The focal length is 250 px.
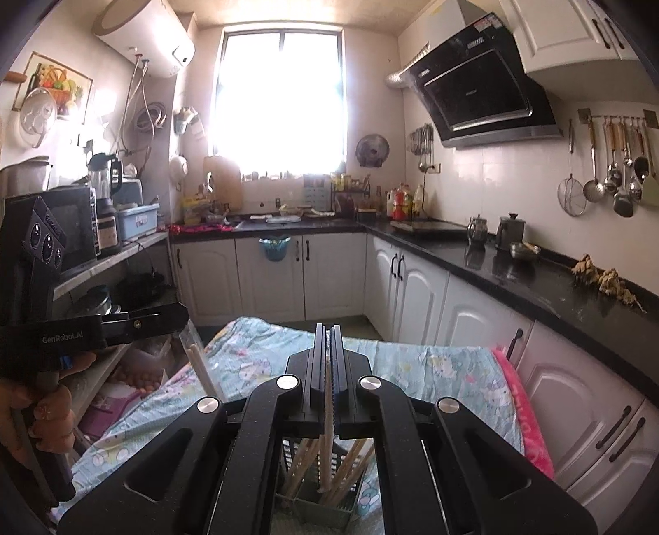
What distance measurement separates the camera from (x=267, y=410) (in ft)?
0.222

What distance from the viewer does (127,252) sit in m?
0.845

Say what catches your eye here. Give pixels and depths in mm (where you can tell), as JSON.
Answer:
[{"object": "chopstick", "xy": [202, 371]}, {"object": "desk", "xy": [432, 366], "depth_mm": 523}, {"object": "utensil holder", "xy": [317, 504]}]

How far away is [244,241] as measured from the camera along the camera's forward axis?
144.1 centimetres

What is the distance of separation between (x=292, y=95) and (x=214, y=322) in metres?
1.910

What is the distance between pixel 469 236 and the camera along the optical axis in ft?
3.501

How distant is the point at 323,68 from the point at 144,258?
2134 mm

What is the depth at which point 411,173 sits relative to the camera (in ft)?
6.358

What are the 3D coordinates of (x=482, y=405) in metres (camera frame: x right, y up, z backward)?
(0.310, -0.271, -0.381)

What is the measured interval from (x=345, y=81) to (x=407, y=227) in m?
1.564

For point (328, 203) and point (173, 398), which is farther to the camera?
point (328, 203)

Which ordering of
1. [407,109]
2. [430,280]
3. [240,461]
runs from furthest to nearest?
[407,109] > [430,280] > [240,461]

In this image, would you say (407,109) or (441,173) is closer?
(441,173)

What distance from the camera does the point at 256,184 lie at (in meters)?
1.895

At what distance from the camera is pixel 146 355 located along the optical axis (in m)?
0.915

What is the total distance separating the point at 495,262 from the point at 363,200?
134.7 cm

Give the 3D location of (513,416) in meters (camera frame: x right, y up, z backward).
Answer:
(0.360, -0.282, -0.326)

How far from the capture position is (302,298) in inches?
64.27
